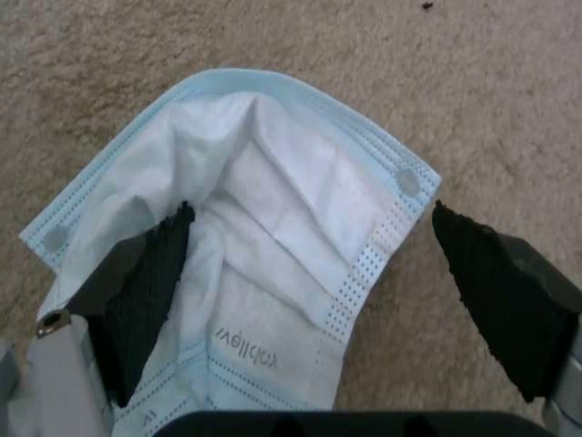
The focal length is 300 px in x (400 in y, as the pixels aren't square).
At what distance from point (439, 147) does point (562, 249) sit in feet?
0.19

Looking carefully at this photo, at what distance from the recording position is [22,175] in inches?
4.94

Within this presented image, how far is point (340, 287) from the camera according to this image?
4.29 inches

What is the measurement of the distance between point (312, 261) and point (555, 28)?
0.569 ft

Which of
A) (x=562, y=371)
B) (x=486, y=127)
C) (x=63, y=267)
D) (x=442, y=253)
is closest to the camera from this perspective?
(x=562, y=371)

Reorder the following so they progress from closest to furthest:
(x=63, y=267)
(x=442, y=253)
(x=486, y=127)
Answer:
(x=63, y=267) → (x=442, y=253) → (x=486, y=127)

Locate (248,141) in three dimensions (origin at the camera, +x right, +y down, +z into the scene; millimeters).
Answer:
(-17, -22, 115)

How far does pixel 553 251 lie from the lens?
12.3 centimetres

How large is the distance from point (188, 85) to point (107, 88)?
0.05 metres

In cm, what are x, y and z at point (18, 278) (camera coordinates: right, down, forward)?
(-10.4, 1.7, 11.2)

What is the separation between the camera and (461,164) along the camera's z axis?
13.5 centimetres

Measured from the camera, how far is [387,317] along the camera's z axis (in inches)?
4.49

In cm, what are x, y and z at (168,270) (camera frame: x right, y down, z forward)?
(-4.2, 1.3, 10.1)

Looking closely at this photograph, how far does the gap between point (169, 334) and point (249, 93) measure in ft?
0.24

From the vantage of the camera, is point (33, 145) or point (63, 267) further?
point (33, 145)

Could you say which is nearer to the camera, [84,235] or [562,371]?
[562,371]

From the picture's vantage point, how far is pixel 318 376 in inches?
4.15

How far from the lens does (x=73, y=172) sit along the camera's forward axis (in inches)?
5.01

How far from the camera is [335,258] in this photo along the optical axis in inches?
4.33

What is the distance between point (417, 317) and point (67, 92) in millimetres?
173

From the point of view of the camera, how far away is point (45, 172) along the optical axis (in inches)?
4.99

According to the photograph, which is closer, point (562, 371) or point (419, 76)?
point (562, 371)

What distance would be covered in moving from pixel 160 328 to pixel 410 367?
8.8 centimetres
